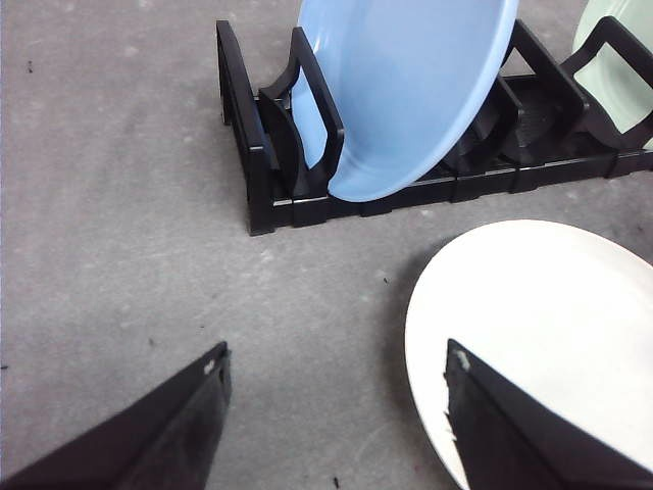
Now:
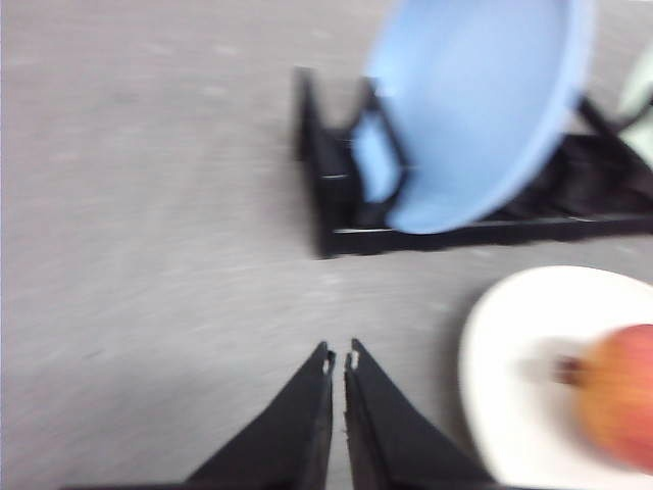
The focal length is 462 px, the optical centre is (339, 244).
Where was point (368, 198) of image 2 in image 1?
[303, 165]
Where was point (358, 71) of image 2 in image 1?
[292, 17]
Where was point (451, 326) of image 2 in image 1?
[396, 294]
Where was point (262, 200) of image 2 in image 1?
[189, 174]
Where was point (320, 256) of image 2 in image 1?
[255, 232]
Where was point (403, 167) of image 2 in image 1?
[333, 130]
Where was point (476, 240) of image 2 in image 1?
[422, 200]
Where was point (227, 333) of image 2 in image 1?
[154, 326]
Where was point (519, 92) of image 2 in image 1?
[448, 38]
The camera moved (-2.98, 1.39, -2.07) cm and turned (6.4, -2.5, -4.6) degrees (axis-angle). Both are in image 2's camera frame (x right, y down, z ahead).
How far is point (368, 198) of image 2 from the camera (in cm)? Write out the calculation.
In image 1: (303, 165)
Lens distortion: small
Without the rotation = (303, 165) rotated by (-6.4, 2.5, 4.6) degrees = (328, 216)
Shift in x = 328 - 368 = -40 px
Pixels from centre = 328 - 339 = -11 px
Depth = (focal length * move right - pixels from centre * move ahead) / shift = (462 * (-2.98) - (-11) * (-2.07)) / (-40) = (-1376.76 - 22.77) / (-40) = -1399.53 / (-40) = 35.0 cm
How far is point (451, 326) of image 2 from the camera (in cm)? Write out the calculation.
In image 1: (396, 294)
Lens distortion: small
Without the rotation = (396, 294) rotated by (-6.4, 2.5, 4.6) degrees = (411, 353)
Shift in x = 411 - 451 = -40 px
Pixels from centre = 411 - 339 = 72 px
Depth = (focal length * move right - pixels from centre * move ahead) / shift = (462 * (-2.98) - 72 * (-2.07)) / (-40) = (-1376.76 - (-149.04)) / (-40) = -1227.72 / (-40) = 30.7 cm
